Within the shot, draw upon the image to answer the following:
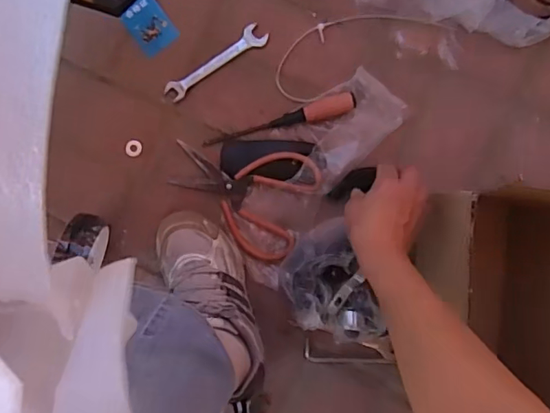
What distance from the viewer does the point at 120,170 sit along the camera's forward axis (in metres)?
0.671

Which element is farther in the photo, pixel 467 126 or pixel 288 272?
pixel 467 126

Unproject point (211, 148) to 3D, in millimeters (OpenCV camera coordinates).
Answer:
(-85, -77, 665)

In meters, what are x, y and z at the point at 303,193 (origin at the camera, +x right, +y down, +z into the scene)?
(0.034, -0.017, 0.655)

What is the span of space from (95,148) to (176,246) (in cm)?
17.9

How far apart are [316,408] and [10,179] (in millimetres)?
642

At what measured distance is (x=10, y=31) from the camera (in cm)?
12.1

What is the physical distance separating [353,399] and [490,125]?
1.309 ft

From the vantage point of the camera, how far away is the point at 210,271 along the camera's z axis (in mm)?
618

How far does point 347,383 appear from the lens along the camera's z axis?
692mm

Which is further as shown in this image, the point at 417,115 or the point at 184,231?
the point at 417,115

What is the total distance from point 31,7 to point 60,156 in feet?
1.896

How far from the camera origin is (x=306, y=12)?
67.6cm

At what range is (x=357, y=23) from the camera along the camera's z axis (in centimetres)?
68.0

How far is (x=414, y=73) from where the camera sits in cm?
69.5

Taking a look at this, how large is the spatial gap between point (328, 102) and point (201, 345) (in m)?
0.351

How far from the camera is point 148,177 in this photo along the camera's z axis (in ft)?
2.199

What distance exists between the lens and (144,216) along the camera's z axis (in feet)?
2.204

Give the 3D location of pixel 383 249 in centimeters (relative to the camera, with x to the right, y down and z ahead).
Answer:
(10.0, 4.0, 50.7)

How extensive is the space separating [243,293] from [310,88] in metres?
0.277
